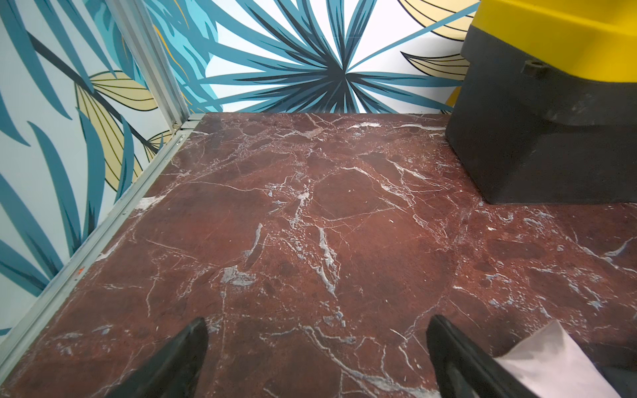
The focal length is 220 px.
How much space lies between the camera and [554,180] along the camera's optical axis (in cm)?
21.8

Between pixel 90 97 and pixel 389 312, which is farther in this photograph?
pixel 90 97

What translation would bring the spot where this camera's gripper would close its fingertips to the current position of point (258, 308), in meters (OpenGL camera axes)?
(-0.048, -0.034, -0.087)

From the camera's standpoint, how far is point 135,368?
0.515 ft

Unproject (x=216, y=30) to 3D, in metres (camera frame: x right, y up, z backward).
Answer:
(-0.161, 0.250, -0.352)

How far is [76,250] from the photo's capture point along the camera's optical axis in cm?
27.5

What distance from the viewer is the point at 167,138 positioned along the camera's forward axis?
1.410 feet

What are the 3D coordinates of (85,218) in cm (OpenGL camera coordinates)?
(-29.9, -2.4, -28.6)

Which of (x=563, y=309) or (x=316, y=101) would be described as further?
(x=316, y=101)

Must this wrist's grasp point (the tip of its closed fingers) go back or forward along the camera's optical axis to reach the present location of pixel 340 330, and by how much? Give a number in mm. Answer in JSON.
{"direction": "forward", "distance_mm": 76}

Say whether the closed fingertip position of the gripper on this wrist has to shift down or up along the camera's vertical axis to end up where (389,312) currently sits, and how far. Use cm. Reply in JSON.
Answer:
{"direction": "down", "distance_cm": 3.5}

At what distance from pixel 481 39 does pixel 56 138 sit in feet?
1.582

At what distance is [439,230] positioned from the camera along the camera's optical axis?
0.758ft

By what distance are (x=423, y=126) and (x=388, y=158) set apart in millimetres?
108

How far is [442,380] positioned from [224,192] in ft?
0.841

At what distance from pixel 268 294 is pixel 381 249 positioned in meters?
0.111

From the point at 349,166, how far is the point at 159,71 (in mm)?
364

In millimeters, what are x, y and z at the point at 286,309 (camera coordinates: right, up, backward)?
(-25, -85, -181)

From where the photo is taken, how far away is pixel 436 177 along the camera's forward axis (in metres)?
0.284

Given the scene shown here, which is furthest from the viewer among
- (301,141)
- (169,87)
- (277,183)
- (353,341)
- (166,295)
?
(169,87)

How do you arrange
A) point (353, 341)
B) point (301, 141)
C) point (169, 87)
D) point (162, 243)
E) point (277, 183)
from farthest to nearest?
point (169, 87) → point (301, 141) → point (277, 183) → point (162, 243) → point (353, 341)

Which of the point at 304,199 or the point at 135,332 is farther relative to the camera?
the point at 304,199

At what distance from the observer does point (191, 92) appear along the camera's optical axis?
1.372 feet

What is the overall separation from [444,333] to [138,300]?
0.746 ft

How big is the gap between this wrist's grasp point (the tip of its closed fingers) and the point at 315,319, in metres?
0.090

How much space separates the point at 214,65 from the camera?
386 mm

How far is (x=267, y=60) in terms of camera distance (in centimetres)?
37.9
